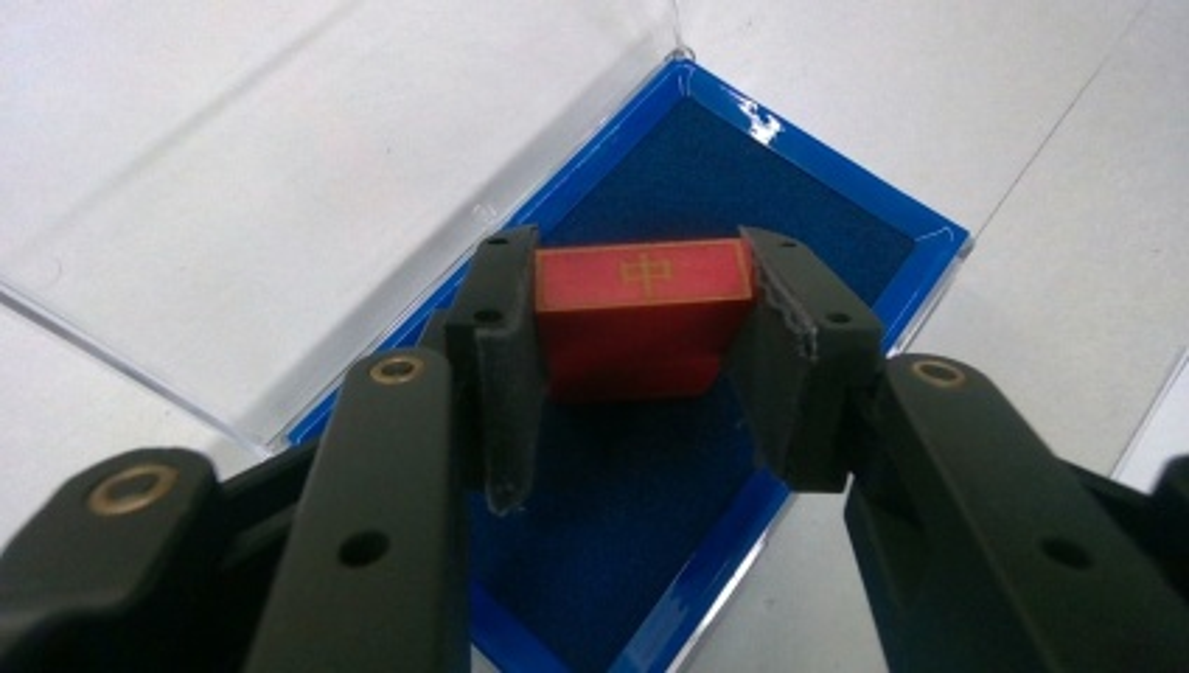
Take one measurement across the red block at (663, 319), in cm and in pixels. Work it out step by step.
Actual size: about 3.0 cm
Opposite edges: (540, 326), (744, 315)
Size in pixels = sqrt((744 - 540)^2 + (326 - 315)^2) = 204 px
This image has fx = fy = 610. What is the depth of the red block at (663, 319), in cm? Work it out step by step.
Depth = focal length * actual size / size in pixels = 610 * 3.0 / 204 = 9.0 cm
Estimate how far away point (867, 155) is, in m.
0.164
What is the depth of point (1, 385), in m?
0.140
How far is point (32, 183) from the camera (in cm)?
16.0
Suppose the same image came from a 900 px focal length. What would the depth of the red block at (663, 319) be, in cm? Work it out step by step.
Depth = focal length * actual size / size in pixels = 900 * 3.0 / 204 = 13.2 cm
